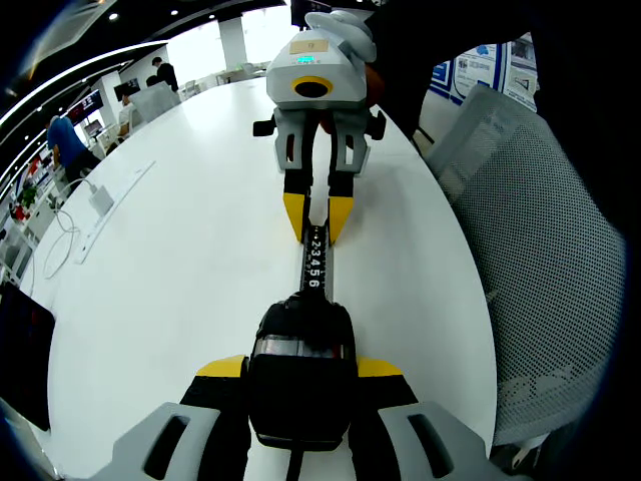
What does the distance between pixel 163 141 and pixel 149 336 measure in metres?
0.602

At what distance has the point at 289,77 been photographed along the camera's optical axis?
0.110 metres

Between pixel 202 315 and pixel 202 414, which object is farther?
pixel 202 315

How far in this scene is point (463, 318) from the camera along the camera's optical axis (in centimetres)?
15.5

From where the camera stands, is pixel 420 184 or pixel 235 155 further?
pixel 235 155

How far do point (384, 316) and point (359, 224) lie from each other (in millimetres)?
102

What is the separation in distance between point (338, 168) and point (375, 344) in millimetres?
148

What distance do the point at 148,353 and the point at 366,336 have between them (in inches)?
7.84

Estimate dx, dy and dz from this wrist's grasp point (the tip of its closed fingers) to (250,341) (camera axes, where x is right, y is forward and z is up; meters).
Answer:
(-0.050, 0.040, -0.011)

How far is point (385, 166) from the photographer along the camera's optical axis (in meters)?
0.296

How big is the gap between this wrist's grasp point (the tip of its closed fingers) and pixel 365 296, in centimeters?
7.8

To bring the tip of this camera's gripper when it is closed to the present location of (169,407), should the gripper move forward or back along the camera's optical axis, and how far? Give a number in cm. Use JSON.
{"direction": "back", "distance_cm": 6.9}

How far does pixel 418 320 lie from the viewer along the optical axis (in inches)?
6.27

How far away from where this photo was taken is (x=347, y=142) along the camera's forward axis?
0.171 metres

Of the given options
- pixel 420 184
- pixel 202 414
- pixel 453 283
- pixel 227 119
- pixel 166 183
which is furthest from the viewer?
pixel 227 119

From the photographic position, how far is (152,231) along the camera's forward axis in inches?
9.27

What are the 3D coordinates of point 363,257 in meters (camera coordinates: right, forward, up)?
(0.051, 0.199, -0.003)

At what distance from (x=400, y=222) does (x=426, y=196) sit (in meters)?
0.077

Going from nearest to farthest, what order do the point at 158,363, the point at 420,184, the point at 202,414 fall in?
the point at 202,414
the point at 158,363
the point at 420,184

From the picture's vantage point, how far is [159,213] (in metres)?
0.257

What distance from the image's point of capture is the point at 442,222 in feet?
0.736

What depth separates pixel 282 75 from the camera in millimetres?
108

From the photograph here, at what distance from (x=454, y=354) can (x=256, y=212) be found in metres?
0.251

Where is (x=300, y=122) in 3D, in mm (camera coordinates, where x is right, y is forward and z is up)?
(-8, 168, 120)

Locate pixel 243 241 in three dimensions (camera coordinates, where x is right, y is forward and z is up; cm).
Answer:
(-6.9, 21.6, 1.4)

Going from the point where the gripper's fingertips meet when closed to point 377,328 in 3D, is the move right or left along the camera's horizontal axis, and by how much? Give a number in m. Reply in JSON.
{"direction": "right", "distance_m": 0.051}

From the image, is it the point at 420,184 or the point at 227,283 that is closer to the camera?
the point at 227,283
